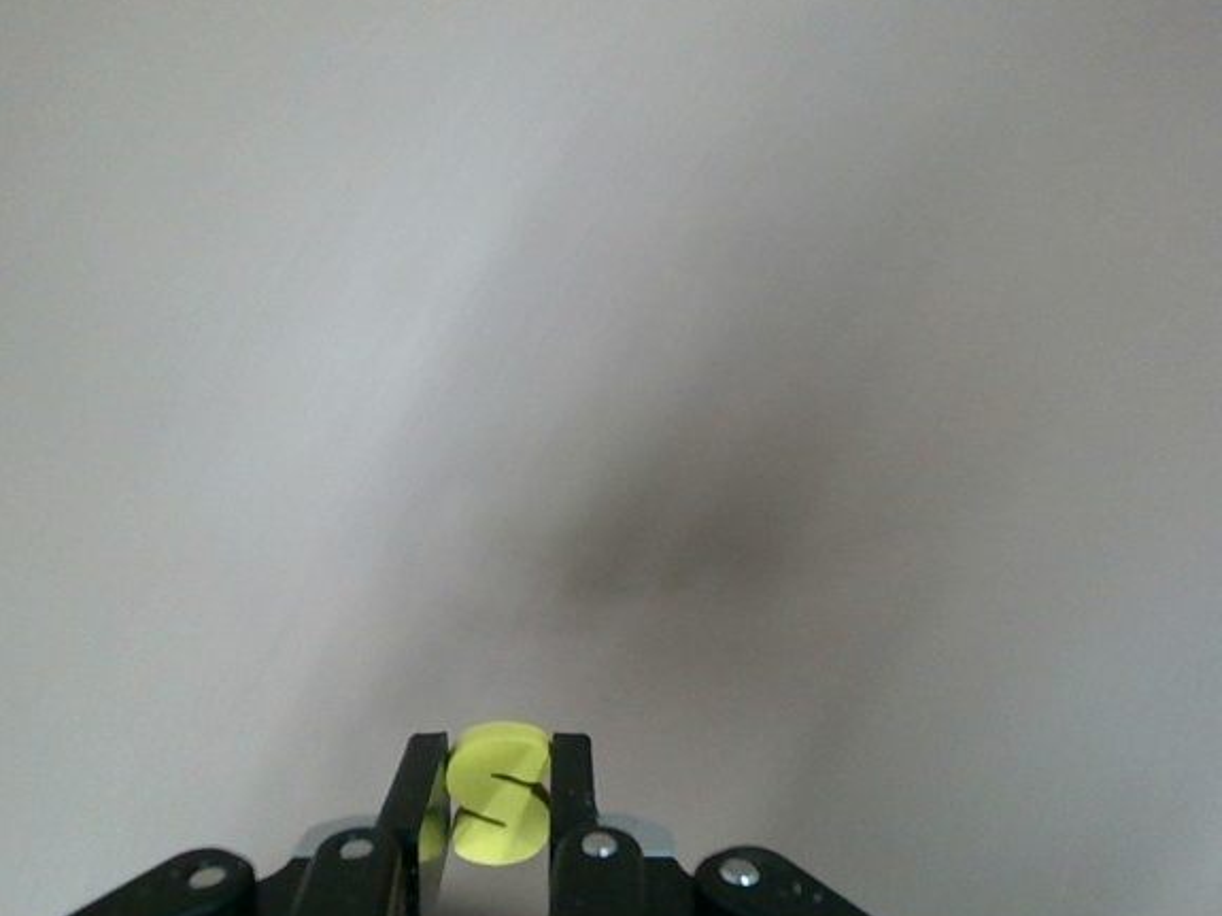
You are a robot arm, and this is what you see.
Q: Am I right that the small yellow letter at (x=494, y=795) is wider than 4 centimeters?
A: No.
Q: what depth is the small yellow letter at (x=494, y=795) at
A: I'd estimate 142 millimeters.
